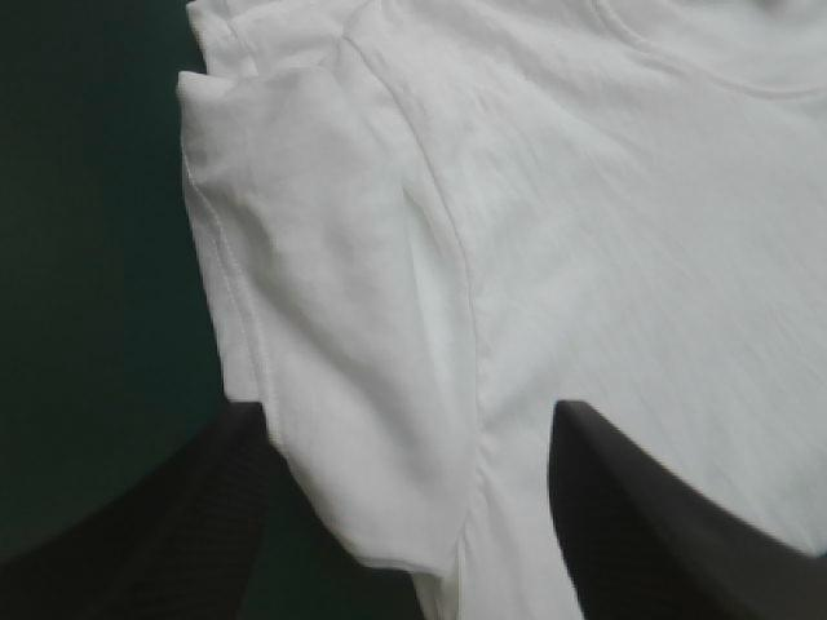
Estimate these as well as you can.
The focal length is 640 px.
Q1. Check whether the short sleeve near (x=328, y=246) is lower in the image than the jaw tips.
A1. No.

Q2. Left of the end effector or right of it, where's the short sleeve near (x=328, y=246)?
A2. Left.

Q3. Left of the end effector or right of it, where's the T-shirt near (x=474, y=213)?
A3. Right.

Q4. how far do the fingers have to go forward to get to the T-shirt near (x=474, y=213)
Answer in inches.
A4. 5.1 inches.

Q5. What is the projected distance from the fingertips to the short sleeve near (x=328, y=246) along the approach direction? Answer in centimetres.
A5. 10.2 centimetres.

